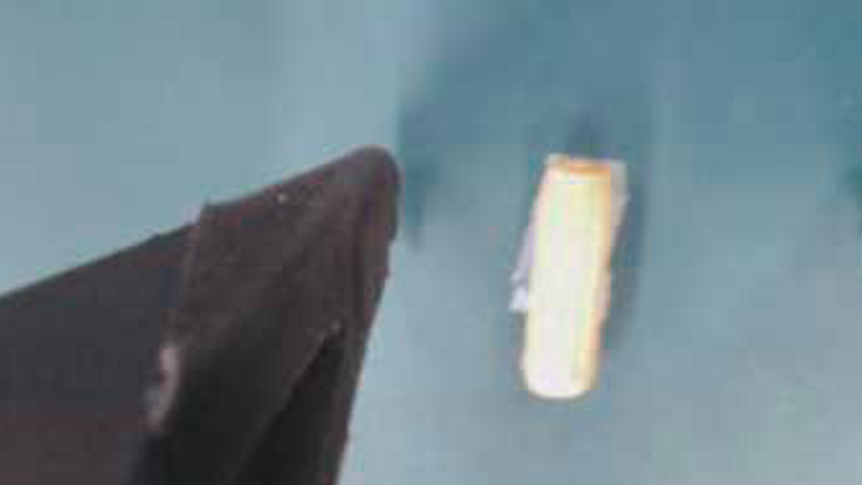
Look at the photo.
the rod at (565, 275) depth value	0.16 metres
